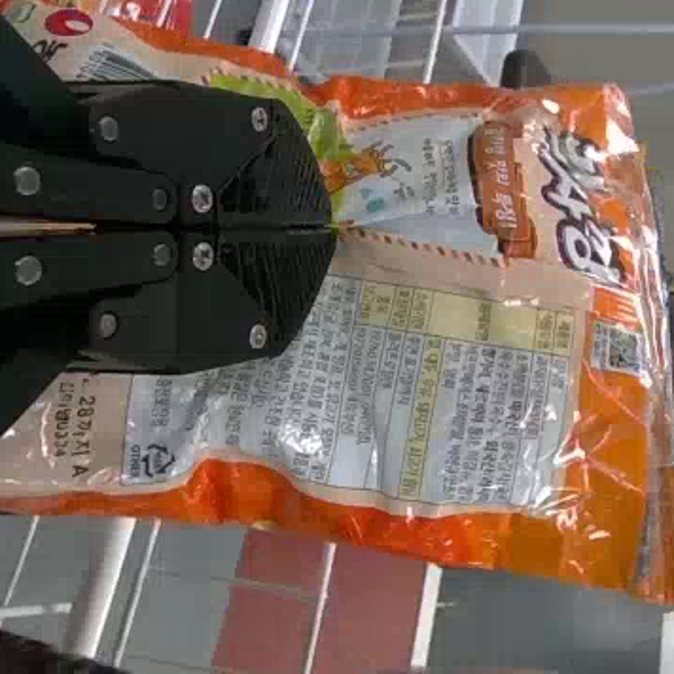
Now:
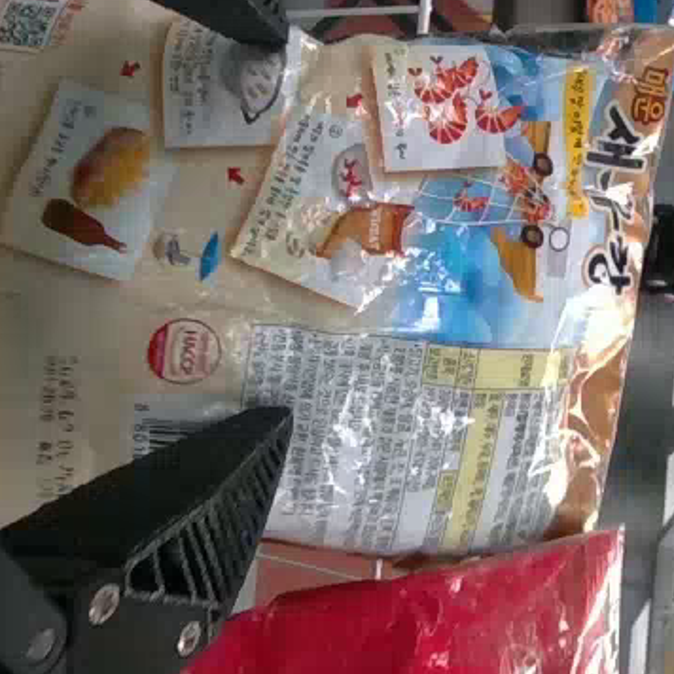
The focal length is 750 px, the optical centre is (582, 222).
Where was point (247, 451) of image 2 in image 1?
on the gripper
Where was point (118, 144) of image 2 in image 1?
out of view
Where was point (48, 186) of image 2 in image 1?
out of view
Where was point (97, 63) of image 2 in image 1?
out of view
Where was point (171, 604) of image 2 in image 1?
on the gripper
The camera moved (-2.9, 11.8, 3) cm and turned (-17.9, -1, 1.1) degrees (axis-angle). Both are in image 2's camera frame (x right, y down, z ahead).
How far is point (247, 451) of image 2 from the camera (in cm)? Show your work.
Match in image 1: it moves with the camera, so can't triangulate
Depth ≈ 13.9 cm
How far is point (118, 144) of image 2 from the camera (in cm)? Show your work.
Match in image 1: out of view, so can't triangulate
Depth ≈ 17.1 cm
